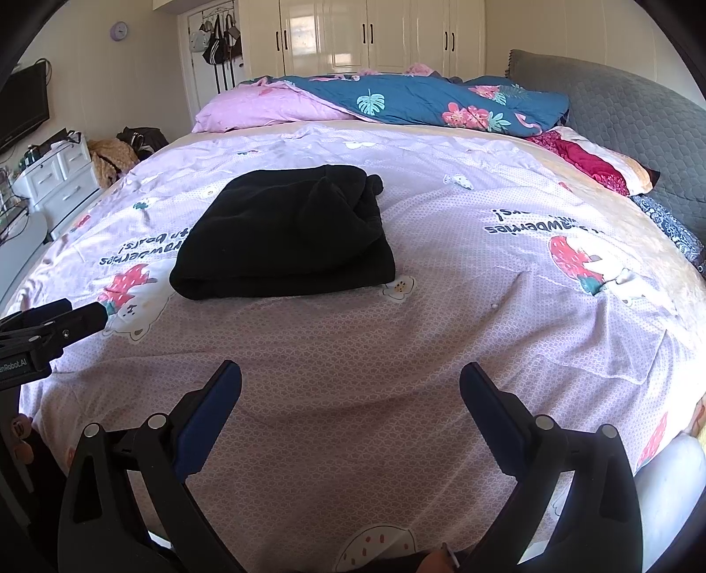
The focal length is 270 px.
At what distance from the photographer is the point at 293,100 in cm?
95.5

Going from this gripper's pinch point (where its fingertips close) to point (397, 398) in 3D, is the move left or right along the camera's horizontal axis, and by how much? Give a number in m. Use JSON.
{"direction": "right", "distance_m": 0.027}

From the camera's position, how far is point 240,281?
0.735ft

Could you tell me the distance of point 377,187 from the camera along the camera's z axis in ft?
1.152

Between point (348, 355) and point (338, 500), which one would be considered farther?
point (348, 355)

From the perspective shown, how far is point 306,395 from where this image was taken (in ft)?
0.503

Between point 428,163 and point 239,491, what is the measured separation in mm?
554

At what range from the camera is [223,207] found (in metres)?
0.266

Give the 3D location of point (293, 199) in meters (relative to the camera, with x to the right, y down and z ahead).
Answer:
(-0.055, -0.085, 0.242)

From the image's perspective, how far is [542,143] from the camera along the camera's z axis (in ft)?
2.783

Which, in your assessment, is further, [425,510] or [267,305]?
[267,305]

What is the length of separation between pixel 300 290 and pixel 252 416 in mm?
115

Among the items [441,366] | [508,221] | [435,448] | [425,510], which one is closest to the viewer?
[425,510]

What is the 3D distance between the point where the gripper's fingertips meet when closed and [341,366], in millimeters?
43

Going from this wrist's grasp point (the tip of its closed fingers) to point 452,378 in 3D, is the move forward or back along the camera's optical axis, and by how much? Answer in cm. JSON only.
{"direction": "forward", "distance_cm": 2.3}

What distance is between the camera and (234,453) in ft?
0.420

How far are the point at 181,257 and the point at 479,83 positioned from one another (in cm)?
170.0

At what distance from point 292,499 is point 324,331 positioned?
120mm

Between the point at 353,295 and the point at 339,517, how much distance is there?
6.64 inches

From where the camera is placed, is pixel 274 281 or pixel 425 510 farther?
pixel 274 281

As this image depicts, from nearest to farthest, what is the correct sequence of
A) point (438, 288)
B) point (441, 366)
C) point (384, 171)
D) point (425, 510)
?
point (425, 510) → point (441, 366) → point (438, 288) → point (384, 171)

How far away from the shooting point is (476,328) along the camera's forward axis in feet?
0.609

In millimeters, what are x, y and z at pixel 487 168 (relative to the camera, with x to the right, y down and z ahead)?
(290, -260, 483)

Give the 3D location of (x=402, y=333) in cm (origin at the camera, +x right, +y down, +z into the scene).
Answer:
(3.6, 3.1, 18.7)

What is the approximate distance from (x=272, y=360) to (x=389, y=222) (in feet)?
0.726

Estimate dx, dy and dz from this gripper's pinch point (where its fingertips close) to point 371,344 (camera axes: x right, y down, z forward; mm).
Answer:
(13, 1, 53)

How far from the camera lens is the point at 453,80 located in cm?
100.8
